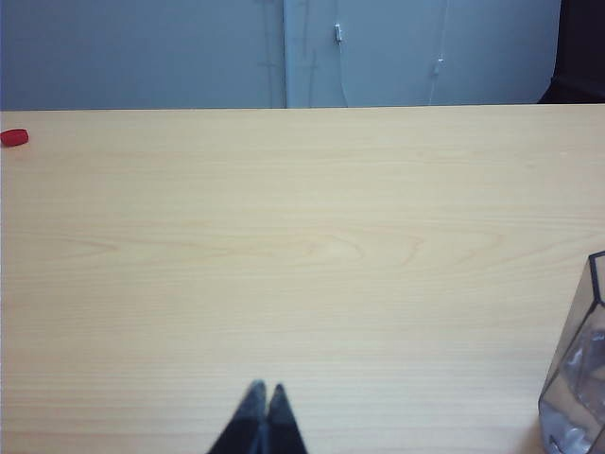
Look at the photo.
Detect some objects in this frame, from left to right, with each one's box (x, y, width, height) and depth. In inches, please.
- red bottle cap: [0, 129, 28, 18], 22.2 in
- clear glass container: [539, 252, 66, 202], 7.4 in

